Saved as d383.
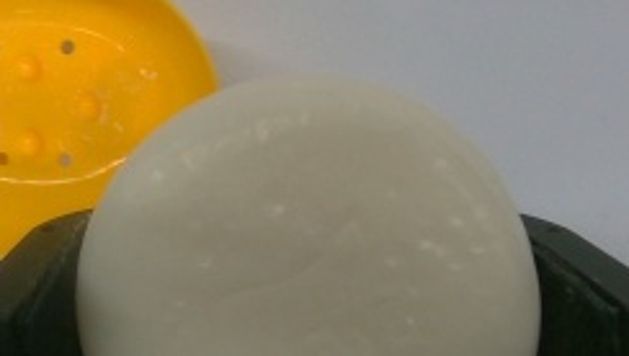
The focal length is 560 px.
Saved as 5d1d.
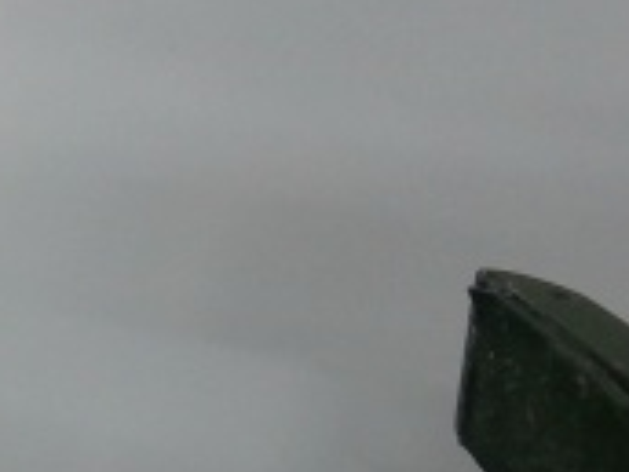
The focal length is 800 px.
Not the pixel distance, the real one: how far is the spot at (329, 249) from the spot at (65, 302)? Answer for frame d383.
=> 4 centimeters
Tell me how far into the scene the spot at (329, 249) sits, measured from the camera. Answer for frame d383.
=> 8 centimeters
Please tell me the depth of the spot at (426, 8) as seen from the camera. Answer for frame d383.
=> 16 centimeters
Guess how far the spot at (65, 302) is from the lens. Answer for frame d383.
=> 8 centimeters
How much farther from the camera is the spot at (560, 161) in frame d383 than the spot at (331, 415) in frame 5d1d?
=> 3 centimeters
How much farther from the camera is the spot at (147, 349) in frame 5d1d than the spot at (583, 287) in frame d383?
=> 6 centimeters
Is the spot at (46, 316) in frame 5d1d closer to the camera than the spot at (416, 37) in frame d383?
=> yep
